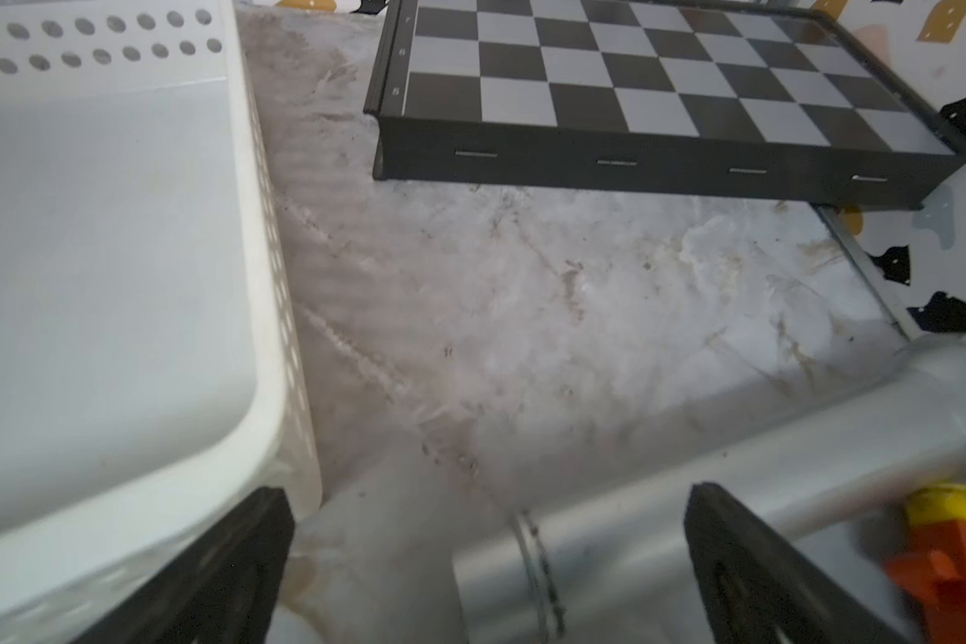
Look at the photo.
From the fingertips, the distance to the white basket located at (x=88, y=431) comes to 15.2 centimetres.
From the fingertips, the distance to the chessboard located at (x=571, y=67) comes to 23.5 centimetres.
The straight-line distance between the gripper tips and the silver metal tube is 16.5 centimetres.
